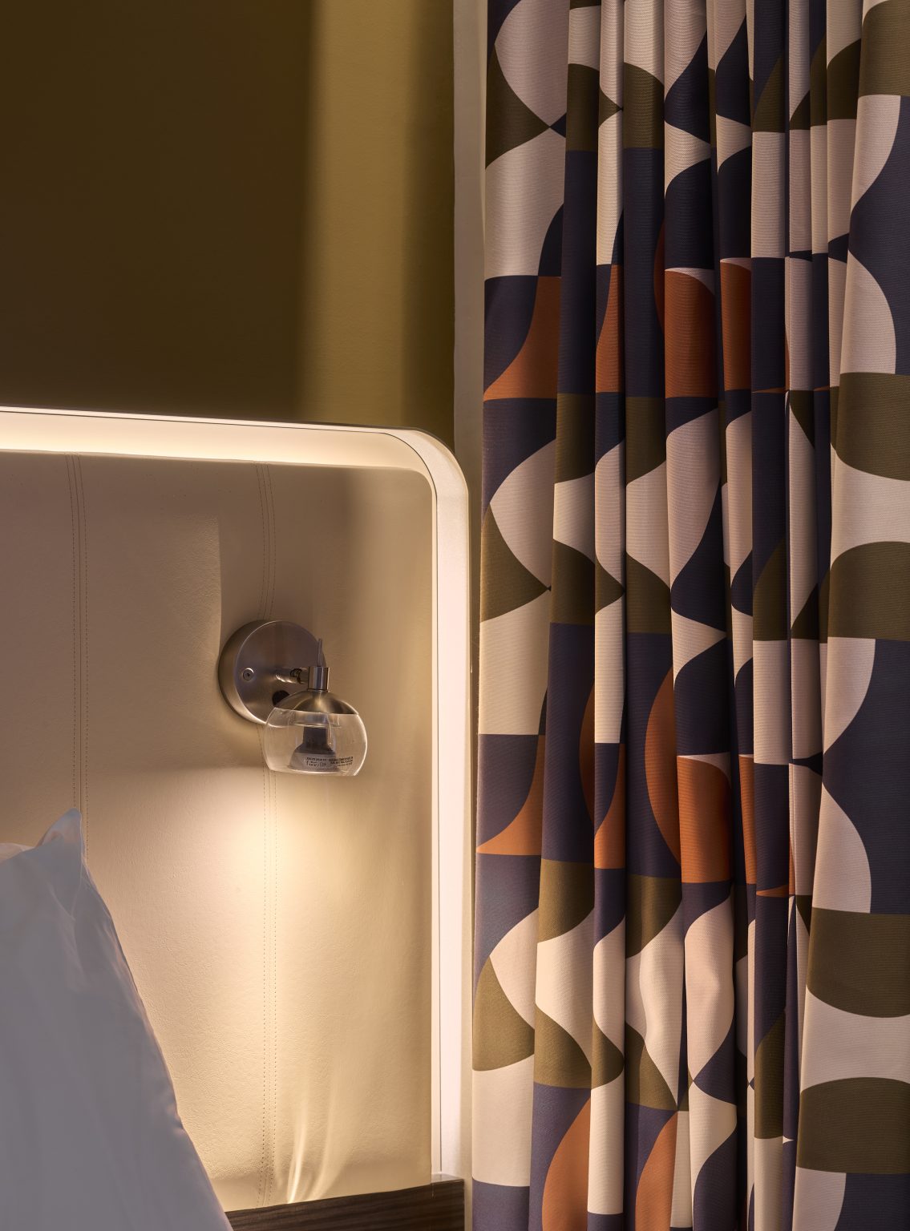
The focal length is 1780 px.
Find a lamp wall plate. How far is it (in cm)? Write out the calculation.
Position in the image: (264, 665)
Opposite edges: (230, 705), (298, 624)
Size in pixels = √((298 − 230)² + (705 − 624)²) = 106 px
Real size ≈ 10.1 cm
Distance from the camera = focal length × real size / size in pixels = 1780 × 10.1 / 106 = 169.6 cm
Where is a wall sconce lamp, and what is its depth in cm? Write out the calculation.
Position in the image: (291, 700)
Opposite edges: (239, 628), (349, 776)
Size in pixels = √((349 − 239)² + (776 − 628)²) = 184 px
Real size ≈ 17.5 cm
Distance from the camera = focal length × real size / size in pixels = 1780 × 17.5 / 184 = 169.3 cm
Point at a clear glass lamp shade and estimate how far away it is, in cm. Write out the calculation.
Position in the image: (315, 736)
Opposite edges: (264, 730), (366, 741)
Size in pixels = √((366 − 264)² + (741 − 730)²) = 103 px
Real size ≈ 9.3 cm
Distance from the camera = focal length × real size / size in pixels = 1780 × 9.3 / 103 = 160.7 cm
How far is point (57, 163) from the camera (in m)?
1.615
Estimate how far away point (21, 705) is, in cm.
162.4
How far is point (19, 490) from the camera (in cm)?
163.2
